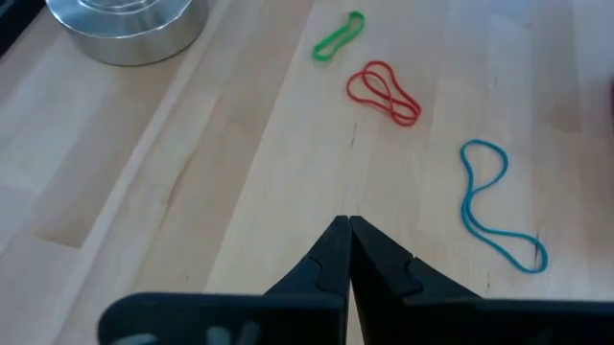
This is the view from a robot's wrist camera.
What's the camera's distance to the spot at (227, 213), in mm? 235
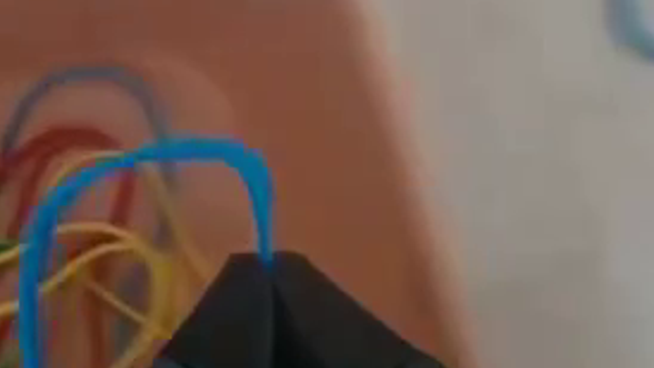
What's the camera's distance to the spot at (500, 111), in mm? 210
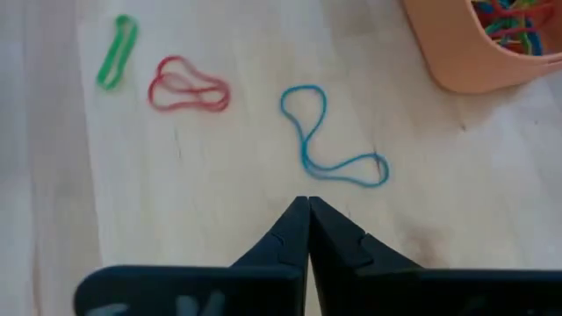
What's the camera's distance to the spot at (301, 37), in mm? 271
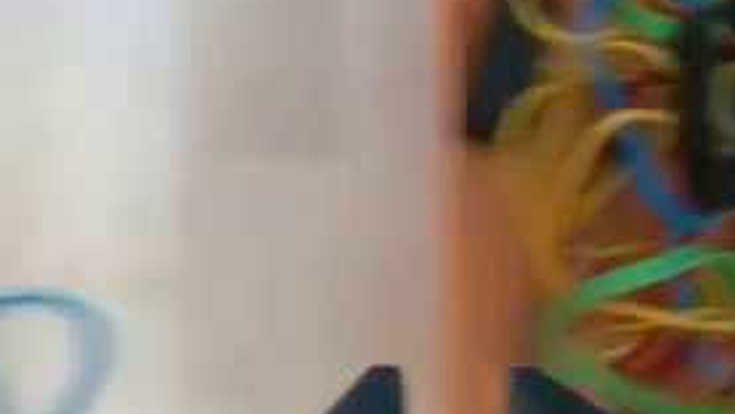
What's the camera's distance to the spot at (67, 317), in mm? 249
